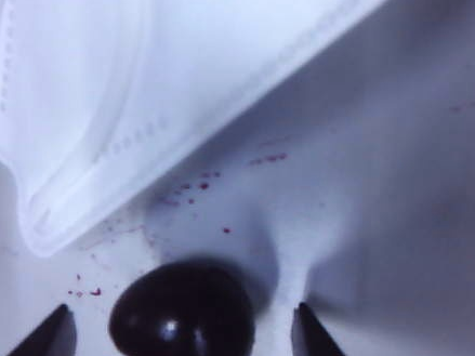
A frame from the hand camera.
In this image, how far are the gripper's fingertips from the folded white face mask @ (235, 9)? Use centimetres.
Around 5.9 centimetres

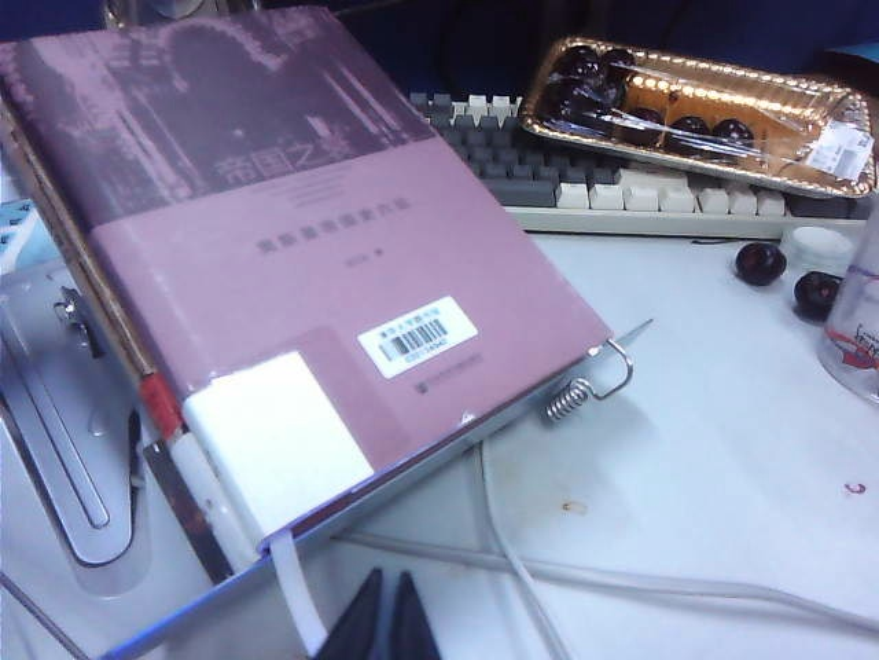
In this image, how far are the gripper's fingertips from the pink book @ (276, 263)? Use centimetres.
Around 13.9 centimetres

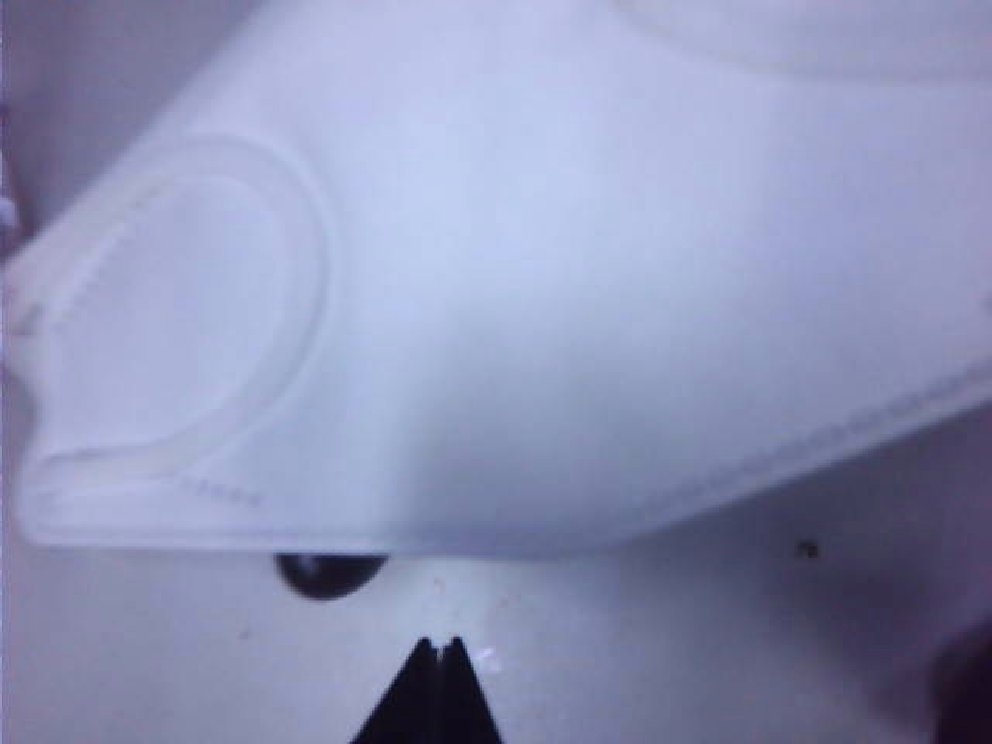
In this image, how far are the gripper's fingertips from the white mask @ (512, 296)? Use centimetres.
Around 5.5 centimetres

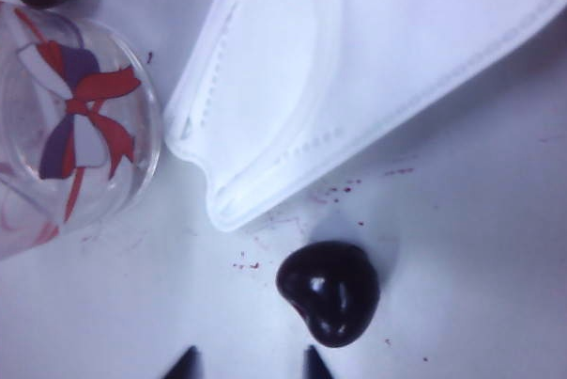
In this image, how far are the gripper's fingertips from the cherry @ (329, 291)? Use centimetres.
Around 3.1 centimetres

